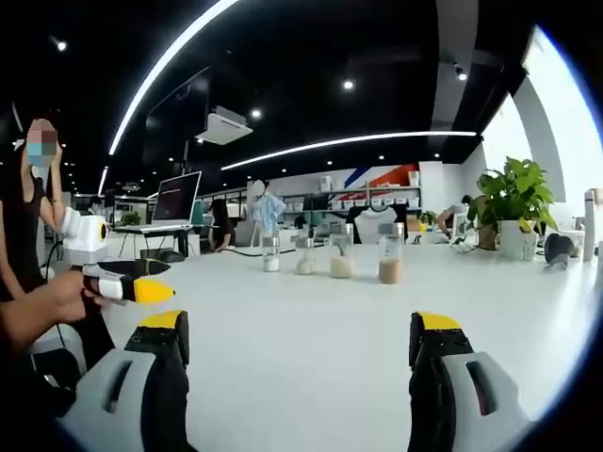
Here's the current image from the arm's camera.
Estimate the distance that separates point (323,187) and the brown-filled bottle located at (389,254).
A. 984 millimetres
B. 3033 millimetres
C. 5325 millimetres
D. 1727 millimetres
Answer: C
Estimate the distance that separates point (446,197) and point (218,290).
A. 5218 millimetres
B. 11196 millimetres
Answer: A
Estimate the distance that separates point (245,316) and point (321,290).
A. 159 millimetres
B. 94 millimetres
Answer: A
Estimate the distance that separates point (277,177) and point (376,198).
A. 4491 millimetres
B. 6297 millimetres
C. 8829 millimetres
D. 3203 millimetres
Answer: D
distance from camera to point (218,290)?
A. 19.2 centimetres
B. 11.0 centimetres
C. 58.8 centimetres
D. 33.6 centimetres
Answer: D
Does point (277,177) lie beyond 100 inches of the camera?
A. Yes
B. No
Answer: A
